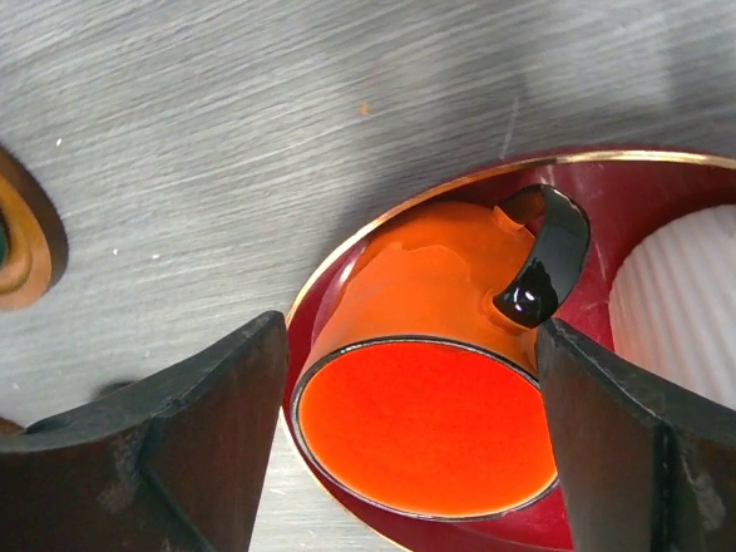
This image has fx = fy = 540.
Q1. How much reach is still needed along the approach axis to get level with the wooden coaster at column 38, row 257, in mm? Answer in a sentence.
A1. The forward offset of the wooden coaster at column 38, row 257 from the gripper's fingertips along the gripper's axis is 84 mm.

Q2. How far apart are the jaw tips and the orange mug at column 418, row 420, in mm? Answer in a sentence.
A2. Distance from the claw tips to the orange mug is estimated at 37 mm.

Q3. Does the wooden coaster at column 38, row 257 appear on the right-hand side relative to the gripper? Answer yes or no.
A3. No.

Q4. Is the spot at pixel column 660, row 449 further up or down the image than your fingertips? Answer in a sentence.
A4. In the image, the spot at pixel column 660, row 449 appears further down.

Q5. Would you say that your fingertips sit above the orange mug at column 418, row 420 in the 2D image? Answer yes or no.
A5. Yes.

